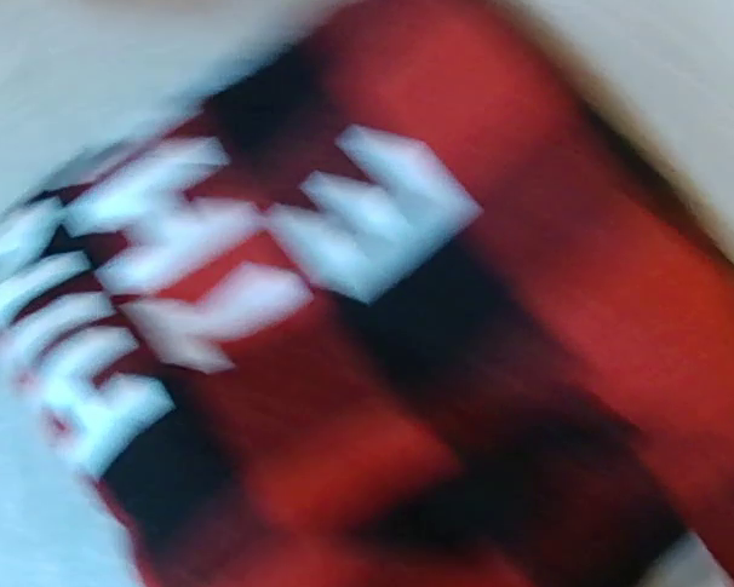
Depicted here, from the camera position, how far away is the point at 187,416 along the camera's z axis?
181 mm

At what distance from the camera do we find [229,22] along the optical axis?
0.293 m

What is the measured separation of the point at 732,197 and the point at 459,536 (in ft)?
0.602

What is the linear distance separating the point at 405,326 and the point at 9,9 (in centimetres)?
21.7

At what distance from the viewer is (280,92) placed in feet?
0.730

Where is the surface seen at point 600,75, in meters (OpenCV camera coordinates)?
(0.092, -0.083, 0.299)

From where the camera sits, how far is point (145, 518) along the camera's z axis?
17.7 centimetres

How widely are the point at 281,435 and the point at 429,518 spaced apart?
37 mm

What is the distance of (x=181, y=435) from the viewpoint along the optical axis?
18.0 centimetres

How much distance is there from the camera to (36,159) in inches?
10.24

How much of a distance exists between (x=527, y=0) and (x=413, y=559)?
234mm

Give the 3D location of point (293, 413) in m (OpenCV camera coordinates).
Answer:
(-0.016, 0.027, 0.181)

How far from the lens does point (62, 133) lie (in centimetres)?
26.6

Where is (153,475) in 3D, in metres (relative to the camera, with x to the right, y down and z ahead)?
(-0.048, 0.042, 0.179)

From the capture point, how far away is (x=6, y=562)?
20.5 centimetres

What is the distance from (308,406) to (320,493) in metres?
0.021

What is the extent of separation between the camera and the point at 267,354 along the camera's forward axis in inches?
7.41
